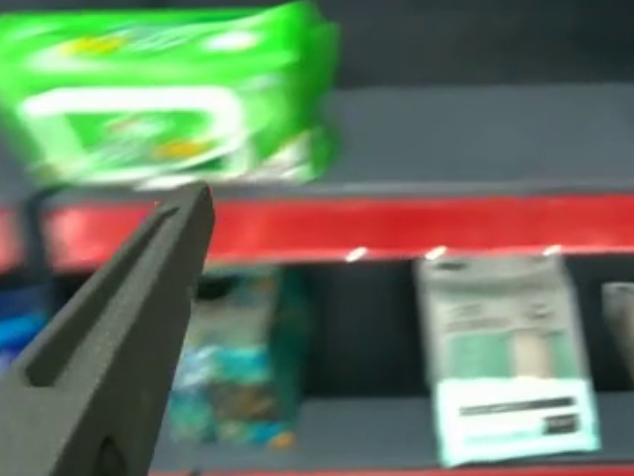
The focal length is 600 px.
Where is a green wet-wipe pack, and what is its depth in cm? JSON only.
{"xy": [144, 99], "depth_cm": 33.0}
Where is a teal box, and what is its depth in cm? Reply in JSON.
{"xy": [233, 404], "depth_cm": 60.3}
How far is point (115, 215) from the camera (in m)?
0.38
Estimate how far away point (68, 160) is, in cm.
36.2
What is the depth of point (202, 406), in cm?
60.6
